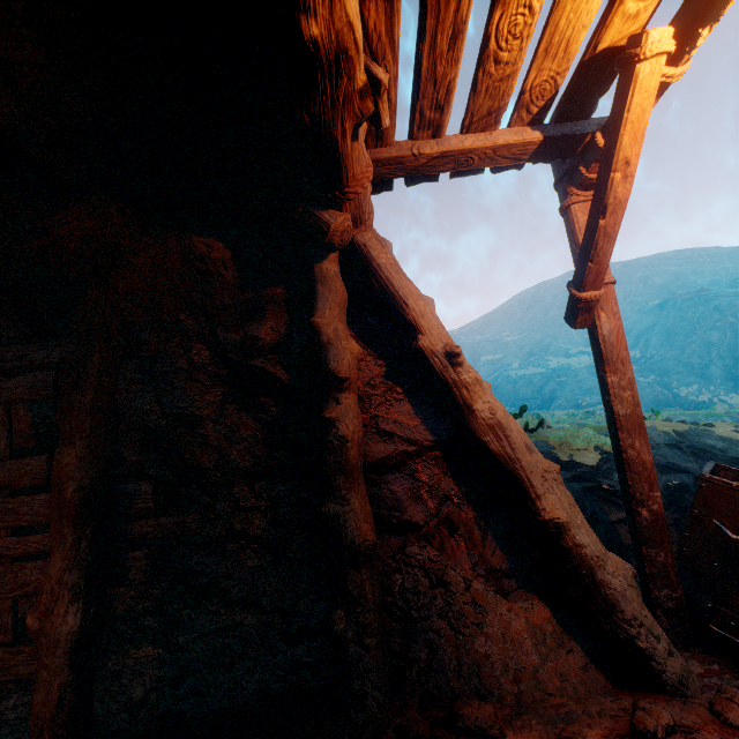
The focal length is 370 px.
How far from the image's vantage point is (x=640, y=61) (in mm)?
2438

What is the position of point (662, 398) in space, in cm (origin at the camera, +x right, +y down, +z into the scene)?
(3092, 311, 3903)

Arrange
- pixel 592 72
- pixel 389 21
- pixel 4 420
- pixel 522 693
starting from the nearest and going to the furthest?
pixel 389 21 → pixel 522 693 → pixel 592 72 → pixel 4 420

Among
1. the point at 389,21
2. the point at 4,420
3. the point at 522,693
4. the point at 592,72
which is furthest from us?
the point at 4,420

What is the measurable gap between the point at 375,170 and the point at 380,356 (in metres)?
1.69

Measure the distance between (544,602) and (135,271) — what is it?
4.20 metres

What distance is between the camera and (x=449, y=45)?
2529 mm

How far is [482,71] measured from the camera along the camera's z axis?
8.98ft

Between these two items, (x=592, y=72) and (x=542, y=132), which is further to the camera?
(x=542, y=132)

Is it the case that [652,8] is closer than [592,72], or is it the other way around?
[652,8]

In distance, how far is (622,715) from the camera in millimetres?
2309

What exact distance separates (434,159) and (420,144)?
0.58 ft

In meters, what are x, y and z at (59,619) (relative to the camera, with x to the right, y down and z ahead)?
(-2.05, 1.65, 2.44)

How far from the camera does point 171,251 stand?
10.6 ft

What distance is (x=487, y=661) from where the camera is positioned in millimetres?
2662

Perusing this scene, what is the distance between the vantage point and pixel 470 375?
10.1 ft

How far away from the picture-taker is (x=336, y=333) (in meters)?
3.27

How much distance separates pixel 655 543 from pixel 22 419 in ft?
19.2

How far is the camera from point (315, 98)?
2.23 metres

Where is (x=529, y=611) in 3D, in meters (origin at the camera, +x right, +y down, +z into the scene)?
(1.23, 1.86, 2.84)

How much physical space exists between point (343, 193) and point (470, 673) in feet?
12.2

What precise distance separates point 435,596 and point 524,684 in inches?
30.0

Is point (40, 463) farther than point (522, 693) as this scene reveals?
Yes
